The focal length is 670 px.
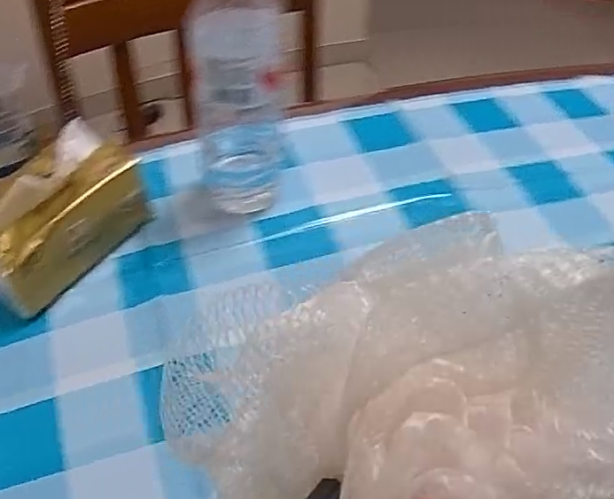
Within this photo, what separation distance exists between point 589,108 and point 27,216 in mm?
531

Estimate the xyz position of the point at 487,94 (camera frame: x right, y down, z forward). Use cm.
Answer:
(17.7, -16.1, 64.2)

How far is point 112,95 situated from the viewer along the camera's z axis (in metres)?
2.010

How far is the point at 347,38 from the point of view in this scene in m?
2.182

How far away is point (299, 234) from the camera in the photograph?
49.6 cm

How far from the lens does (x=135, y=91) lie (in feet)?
2.823

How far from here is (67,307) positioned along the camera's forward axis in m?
0.453

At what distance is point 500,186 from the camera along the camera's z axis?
53.2 cm

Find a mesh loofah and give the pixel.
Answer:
(458,364)

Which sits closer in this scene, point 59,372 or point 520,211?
point 59,372

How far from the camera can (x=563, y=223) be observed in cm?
49.6

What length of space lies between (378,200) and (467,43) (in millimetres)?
2038

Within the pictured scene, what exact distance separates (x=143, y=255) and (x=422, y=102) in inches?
12.12

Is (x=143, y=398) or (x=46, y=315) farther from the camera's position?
(x=46, y=315)

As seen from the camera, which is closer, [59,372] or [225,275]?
[59,372]

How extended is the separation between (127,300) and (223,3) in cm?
20.9

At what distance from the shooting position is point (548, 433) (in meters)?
0.125

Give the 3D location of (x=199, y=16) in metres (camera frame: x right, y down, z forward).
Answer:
(-0.073, -0.149, 0.404)
